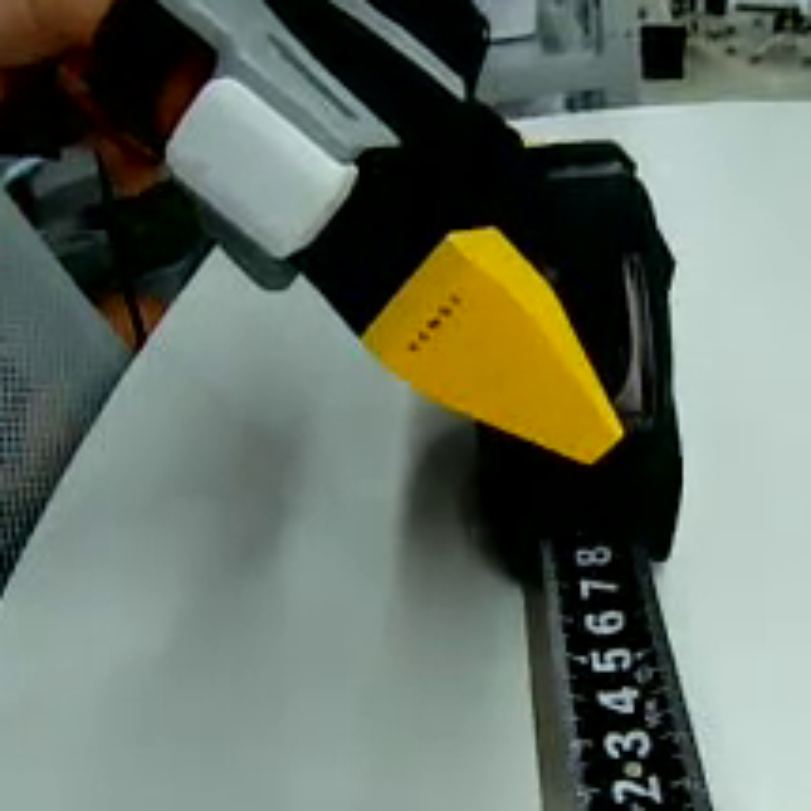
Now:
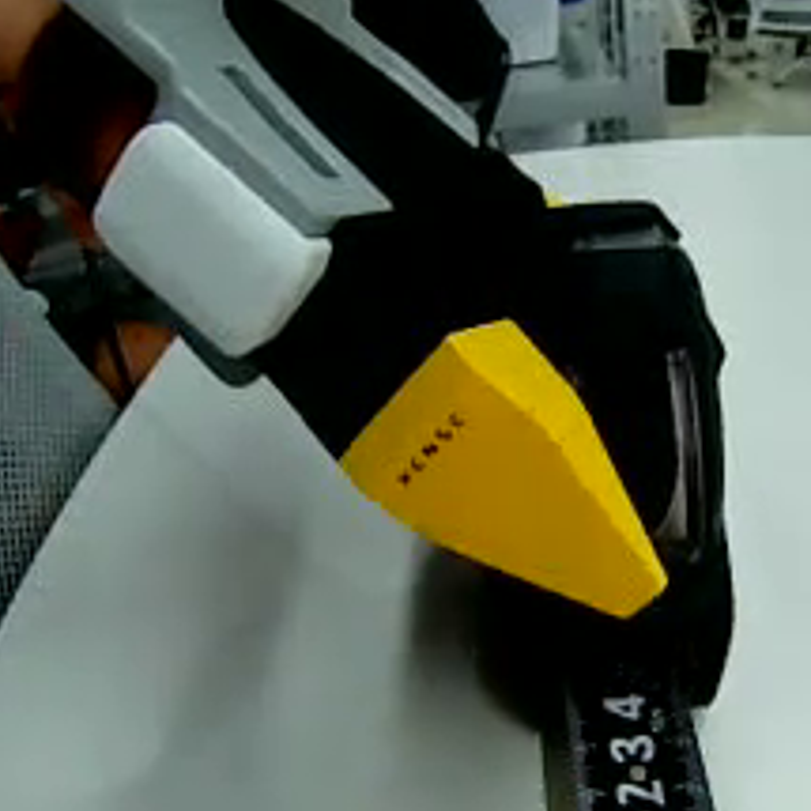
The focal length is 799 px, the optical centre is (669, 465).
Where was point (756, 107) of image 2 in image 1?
[734, 81]
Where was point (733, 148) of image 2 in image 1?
[708, 114]
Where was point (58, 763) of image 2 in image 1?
[84, 652]
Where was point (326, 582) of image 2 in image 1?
[330, 485]
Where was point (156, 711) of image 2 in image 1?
[176, 599]
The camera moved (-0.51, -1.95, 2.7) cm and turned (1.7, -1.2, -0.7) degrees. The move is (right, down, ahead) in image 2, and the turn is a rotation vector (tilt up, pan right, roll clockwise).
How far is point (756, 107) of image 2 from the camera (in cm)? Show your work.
Same point in image 1: (734, 81)
Lens distortion: too large to triangulate
Depth by eye ~ 360.0 cm
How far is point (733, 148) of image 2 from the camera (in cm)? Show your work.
Same point in image 1: (708, 114)
Lens distortion: too large to triangulate
Depth by eye ~ 51.2 cm
